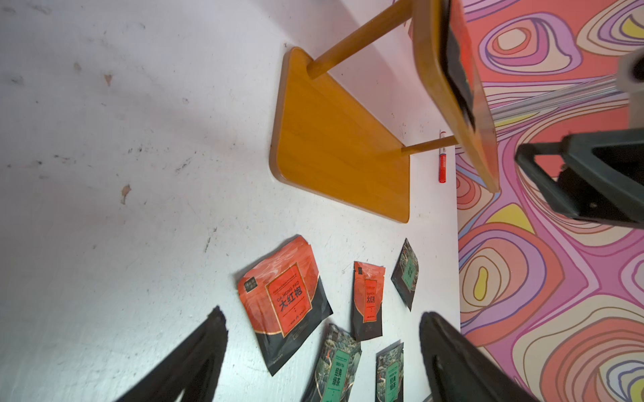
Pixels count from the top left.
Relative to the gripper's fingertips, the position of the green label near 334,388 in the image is lower.
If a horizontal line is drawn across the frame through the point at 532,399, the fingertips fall above it.
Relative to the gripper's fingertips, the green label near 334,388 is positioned 12mm to the right, 187mm down and 63mm forward.
